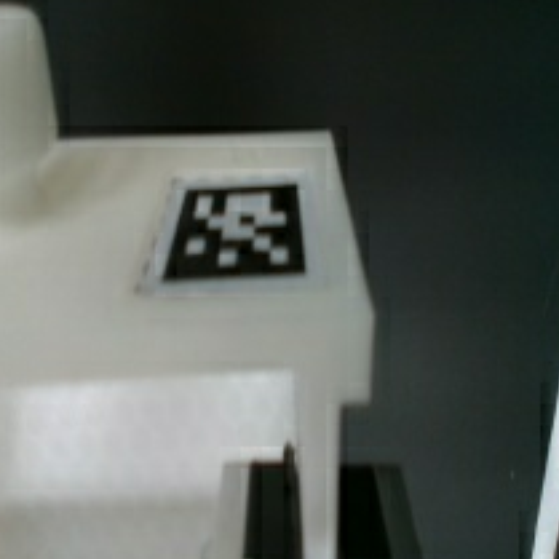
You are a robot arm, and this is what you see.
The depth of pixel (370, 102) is 15.1 cm.
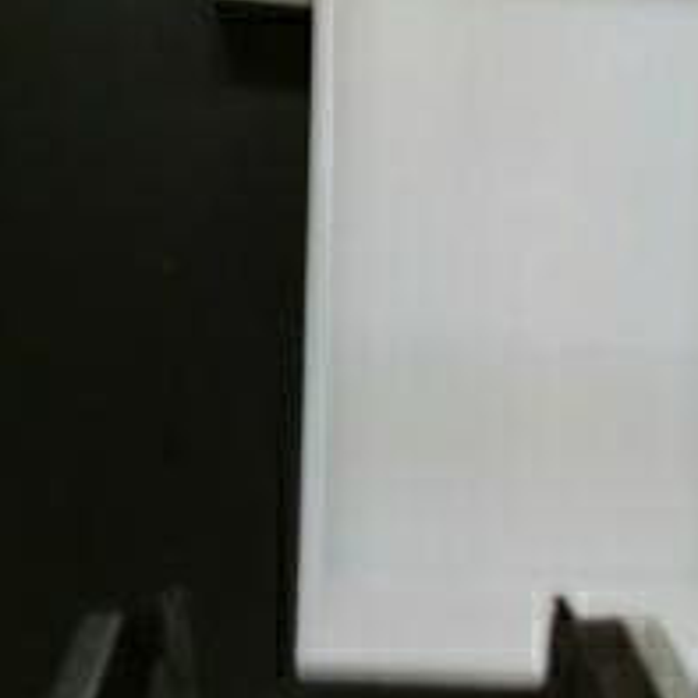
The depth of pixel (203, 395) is 21.6 cm.
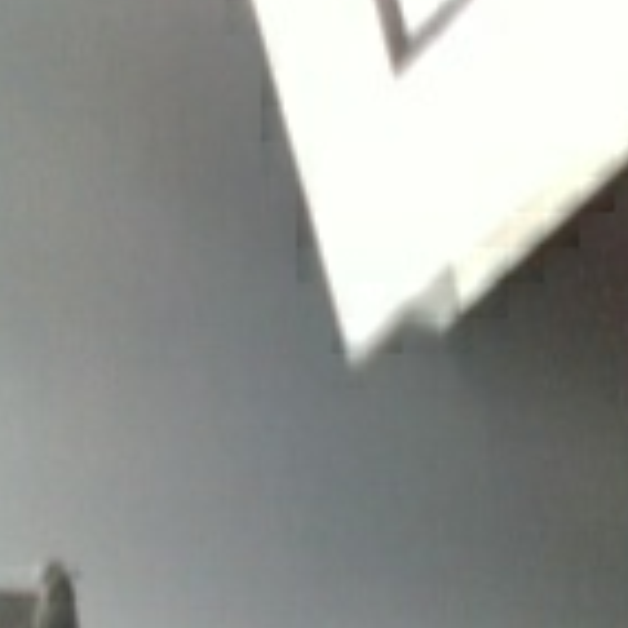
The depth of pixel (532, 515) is 13.1 cm.
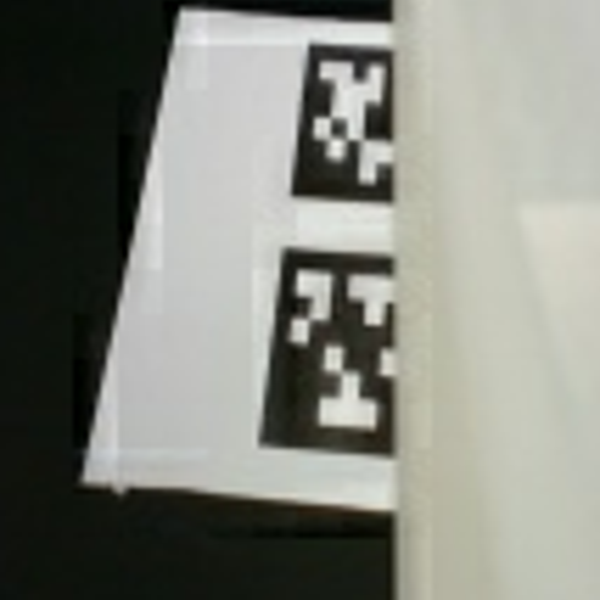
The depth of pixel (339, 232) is 30.7 cm.
